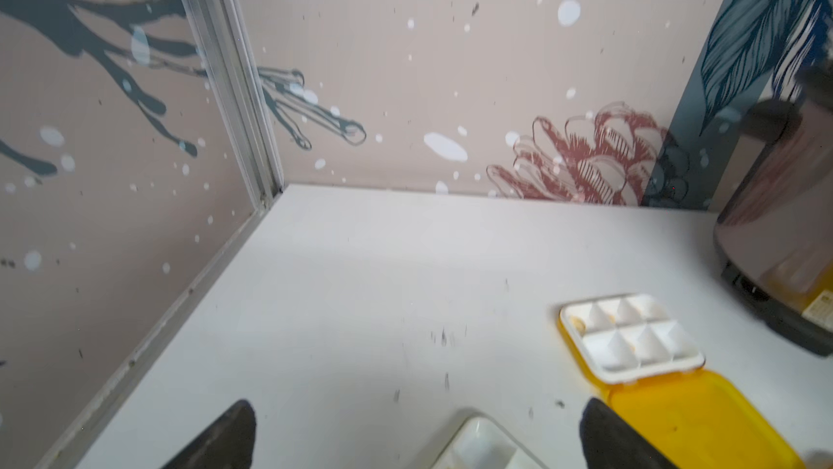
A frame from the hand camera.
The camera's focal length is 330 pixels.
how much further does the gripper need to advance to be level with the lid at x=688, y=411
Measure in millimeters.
91 mm
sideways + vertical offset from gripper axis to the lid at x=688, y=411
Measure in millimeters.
right 196 mm, down 128 mm
